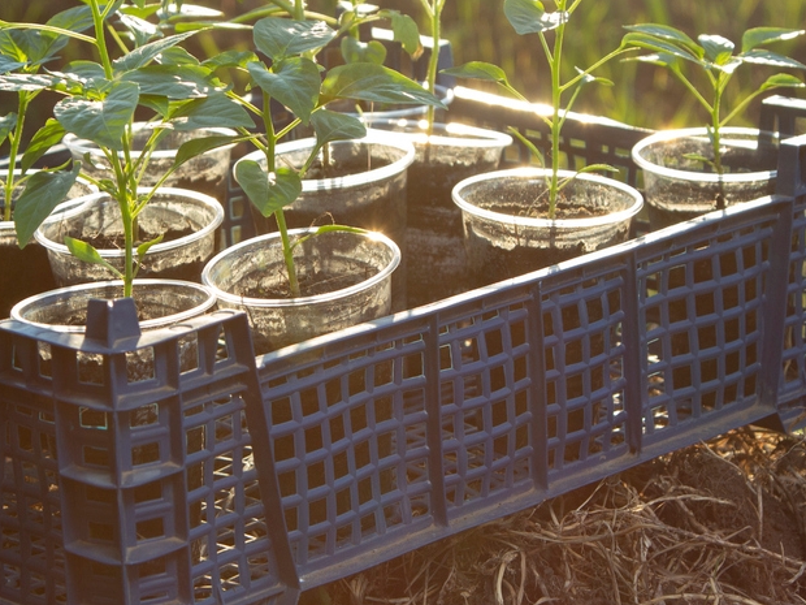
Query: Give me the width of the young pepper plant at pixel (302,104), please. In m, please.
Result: 0.082 m.
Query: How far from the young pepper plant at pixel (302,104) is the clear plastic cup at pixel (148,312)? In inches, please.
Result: 4.4 in.
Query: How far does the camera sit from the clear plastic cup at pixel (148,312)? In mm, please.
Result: 807 mm.
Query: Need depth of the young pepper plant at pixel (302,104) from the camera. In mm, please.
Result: 748 mm.
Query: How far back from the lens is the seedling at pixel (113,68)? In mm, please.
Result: 775 mm.
